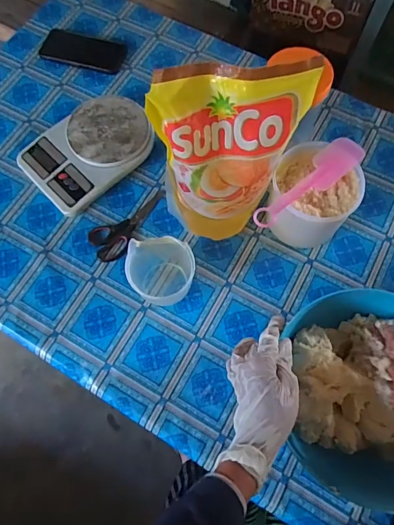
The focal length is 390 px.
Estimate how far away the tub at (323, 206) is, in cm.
59.2
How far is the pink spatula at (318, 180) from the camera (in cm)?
54.0
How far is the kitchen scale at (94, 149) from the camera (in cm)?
67.6
